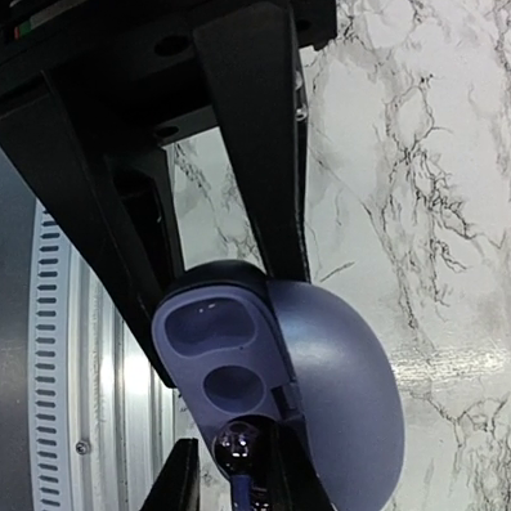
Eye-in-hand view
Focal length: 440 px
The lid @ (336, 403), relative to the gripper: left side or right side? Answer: Right.
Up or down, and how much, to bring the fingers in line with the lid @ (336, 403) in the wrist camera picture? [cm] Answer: Up: 3 cm.
